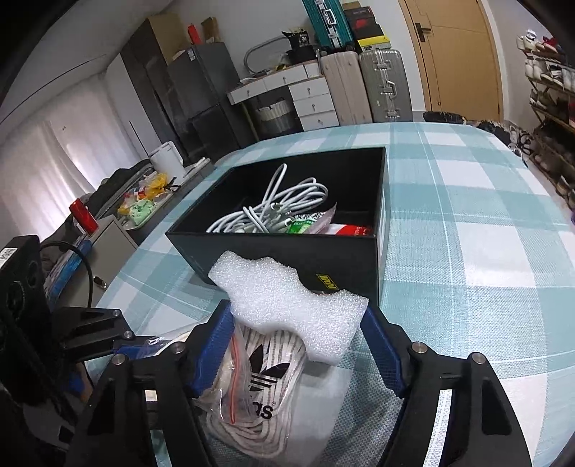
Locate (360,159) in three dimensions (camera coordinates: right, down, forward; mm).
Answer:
(56, -80, 180)

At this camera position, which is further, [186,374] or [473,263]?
[473,263]

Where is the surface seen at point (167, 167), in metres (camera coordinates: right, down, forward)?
(-0.668, -0.415, 0.930)

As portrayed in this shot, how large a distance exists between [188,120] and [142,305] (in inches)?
103.39

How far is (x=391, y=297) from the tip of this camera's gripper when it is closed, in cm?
6.9

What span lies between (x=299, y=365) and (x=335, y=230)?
4.31 inches

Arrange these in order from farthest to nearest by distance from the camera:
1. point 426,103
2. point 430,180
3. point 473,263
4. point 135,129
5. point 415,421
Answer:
1. point 135,129
2. point 426,103
3. point 430,180
4. point 473,263
5. point 415,421

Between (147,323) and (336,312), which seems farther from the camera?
(147,323)

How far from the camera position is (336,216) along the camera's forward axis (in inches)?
9.07

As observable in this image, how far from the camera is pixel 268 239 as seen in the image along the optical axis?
4.85 inches

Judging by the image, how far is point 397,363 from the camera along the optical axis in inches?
2.62

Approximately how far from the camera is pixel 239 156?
0.552 meters

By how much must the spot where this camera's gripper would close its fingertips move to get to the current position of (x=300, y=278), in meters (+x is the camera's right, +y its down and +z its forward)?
(0.000, -0.018, 0.012)

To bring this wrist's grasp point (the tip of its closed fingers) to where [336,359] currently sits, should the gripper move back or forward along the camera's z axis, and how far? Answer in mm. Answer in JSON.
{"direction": "back", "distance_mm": 33}

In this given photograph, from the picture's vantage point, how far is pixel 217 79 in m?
1.646

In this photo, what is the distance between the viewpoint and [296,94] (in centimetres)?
156.9

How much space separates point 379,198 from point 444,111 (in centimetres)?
239.6

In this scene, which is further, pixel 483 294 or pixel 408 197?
pixel 408 197

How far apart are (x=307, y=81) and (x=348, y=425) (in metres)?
2.026

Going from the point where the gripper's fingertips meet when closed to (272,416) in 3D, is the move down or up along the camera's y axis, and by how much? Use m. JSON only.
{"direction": "down", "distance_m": 0.051}

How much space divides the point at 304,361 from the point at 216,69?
2.561m

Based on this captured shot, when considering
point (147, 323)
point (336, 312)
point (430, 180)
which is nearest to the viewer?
point (336, 312)

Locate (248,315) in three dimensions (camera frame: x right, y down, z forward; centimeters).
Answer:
(-2.6, 3.5, 11.2)

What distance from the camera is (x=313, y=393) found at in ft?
0.382

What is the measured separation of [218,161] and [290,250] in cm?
176.3

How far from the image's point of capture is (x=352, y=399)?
10.7cm

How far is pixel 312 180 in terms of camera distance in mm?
213
